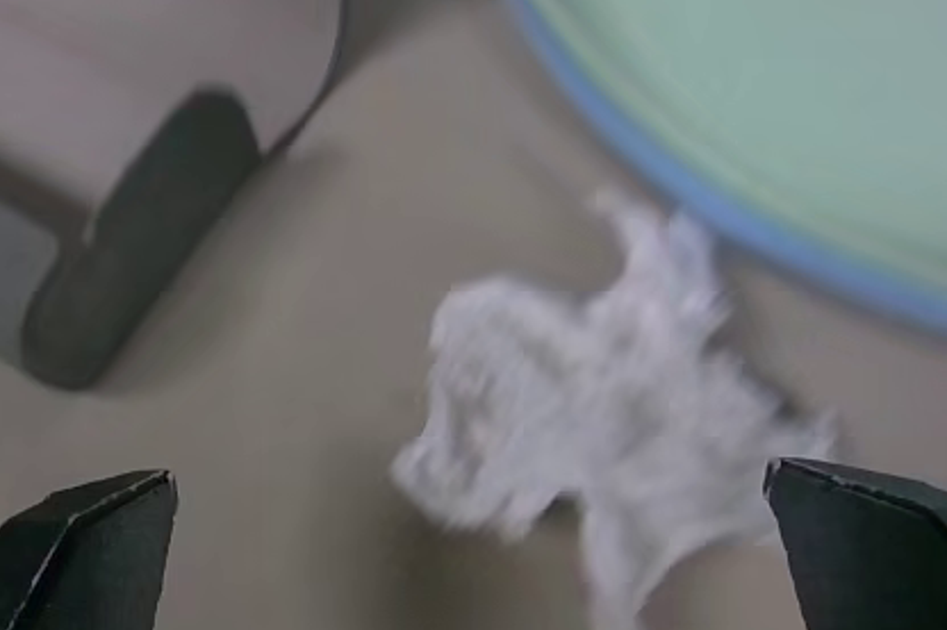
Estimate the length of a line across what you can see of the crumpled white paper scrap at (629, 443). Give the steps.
True span ≈ 5.0 cm
Endpoints: (480, 277), (717, 541)
Span in pixels = √((717 − 480)² + (541 − 277)²) = 355 px
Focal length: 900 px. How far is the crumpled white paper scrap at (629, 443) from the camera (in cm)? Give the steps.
Distance from the camera = focal length × true span ÷ span in pixels = 900 × 5.0 ÷ 355 = 12.7 cm
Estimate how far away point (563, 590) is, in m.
0.124
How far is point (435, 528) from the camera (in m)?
0.128
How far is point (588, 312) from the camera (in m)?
0.131
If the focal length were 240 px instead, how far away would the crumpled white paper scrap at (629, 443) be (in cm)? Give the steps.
Distance from the camera = focal length × true span ÷ span in pixels = 240 × 5.0 ÷ 355 = 3.4 cm
